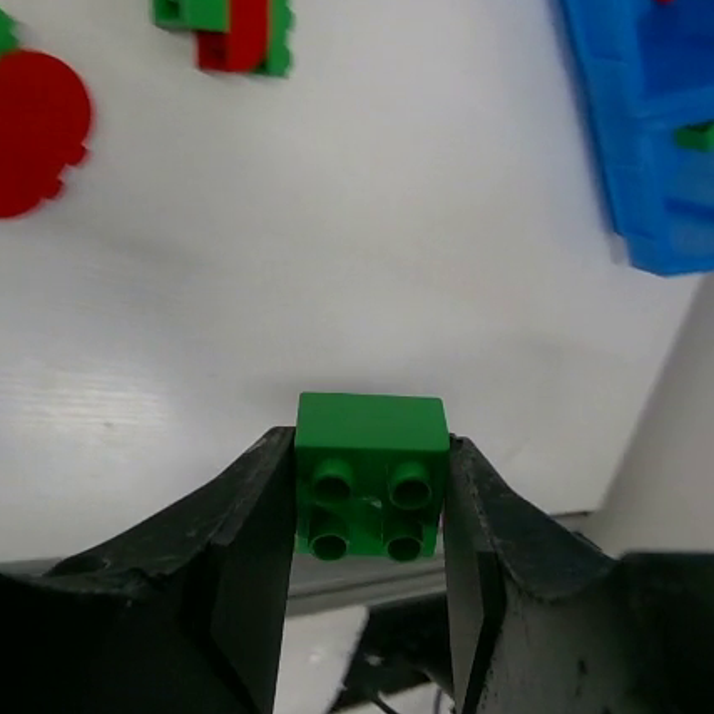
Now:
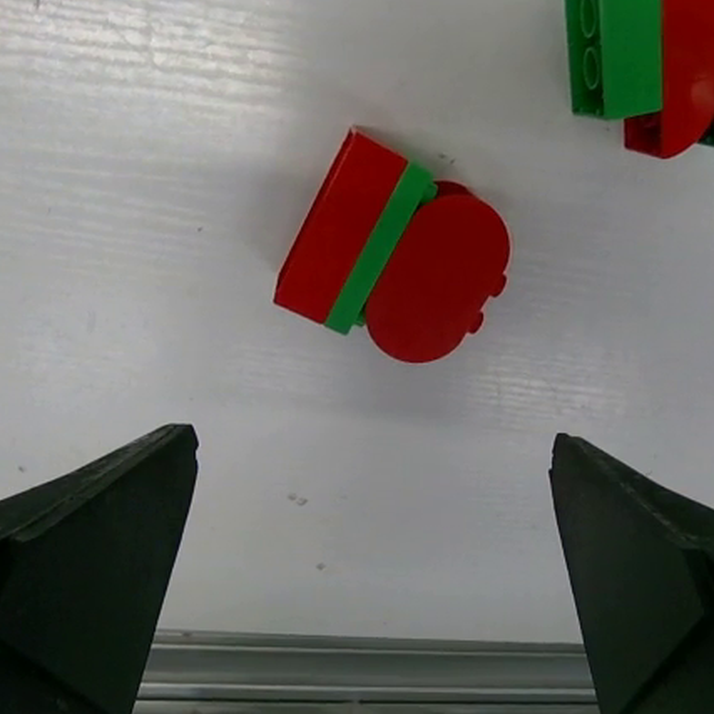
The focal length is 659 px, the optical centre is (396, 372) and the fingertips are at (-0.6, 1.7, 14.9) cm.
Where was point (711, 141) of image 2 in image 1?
[263, 71]
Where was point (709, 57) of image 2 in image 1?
[261, 4]
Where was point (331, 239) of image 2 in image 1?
out of view
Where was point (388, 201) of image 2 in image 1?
out of view
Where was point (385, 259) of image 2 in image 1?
out of view
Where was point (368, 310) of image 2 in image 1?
out of view
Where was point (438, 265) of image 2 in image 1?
[18, 119]
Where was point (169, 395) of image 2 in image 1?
out of view
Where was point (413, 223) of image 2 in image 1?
out of view
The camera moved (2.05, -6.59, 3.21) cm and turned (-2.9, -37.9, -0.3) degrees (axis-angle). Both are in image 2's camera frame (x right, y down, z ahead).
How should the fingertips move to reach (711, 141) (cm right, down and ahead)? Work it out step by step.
Same point in image 1: (263, 71)
Lens distortion: small
With the camera's turn undone = (263, 71) rotated by (2.9, 37.9, 0.3) degrees = (729, -3)
Disparity in y = -3 − 141 = -144 px
Pixels from centre = -3 − 372 = -375 px
Depth = (focal length × move down − pixels from centre × move ahead) ÷ disparity = (659 × (-6.59) − (-375) × 3.21) ÷ (-144) = (-4342.81 − (-1203.75)) ÷ (-144) = -3139.06 ÷ (-144) = 21.8 cm
Right of the camera = (x − centre x) × depth ÷ focal length = (711 − 396) × 21.8 ÷ 659 = 10.4 cm
Down from the camera = (y − centre y) × depth ÷ focal length = (141 − 372) × 21.8 ÷ 659 = -7.6 cm
From the fingertips = (right, down, depth) − fingertips = (10.4, -7.6, 21.8) − (-0.6, 1.7, 14.9) = (11.0, -9.3, 6.9) cm
Would the fingertips close on that exact spot? no
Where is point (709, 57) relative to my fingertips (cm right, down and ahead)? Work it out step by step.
Same point in image 1: (261, 4)
Lens distortion: small
With the camera's turn undone = (261, 4) rotated by (2.9, 37.9, 0.3) degrees = (728, -79)
Disparity in y = -79 − 57 = -136 px
Pixels from centre = -79 − 372 = -451 px
Depth = (focal length × move down − pixels from centre × move ahead) ÷ disparity = (659 × (-6.59) − (-451) × 3.21) ÷ (-136) = (-4342.81 − (-1447.71)) ÷ (-136) = -2895.1 ÷ (-136) = 21.3 cm
Right of the camera ≈ 10.2 cm
Down from the camera ≈ -10.3 cm
From the fingertips = (right, down, depth) − fingertips = (10.2, -10.3, 21.3) − (-0.6, 1.7, 14.9) = (10.8, -12.0, 6.4) cm
Would the fingertips close on that exact spot? no
